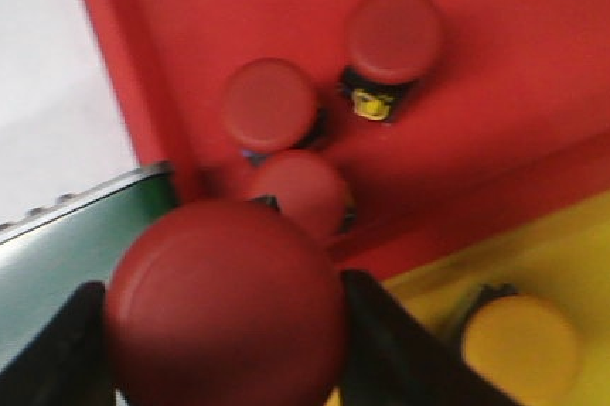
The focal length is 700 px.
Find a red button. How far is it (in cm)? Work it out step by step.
Location: (225, 320)
Endpoints: (106, 336), (344, 316)
Size in the image = √((344 − 106)² + (336 − 316)²) = 239 px
Real size ≈ 3.4 cm
Depth = focal length × real size / size in the image = 700 × 3.4 / 239 = 10.0 cm
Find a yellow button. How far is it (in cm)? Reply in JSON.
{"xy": [521, 341], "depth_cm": 23.9}
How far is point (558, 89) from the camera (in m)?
0.324
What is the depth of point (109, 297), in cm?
10.1
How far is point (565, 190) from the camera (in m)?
0.288
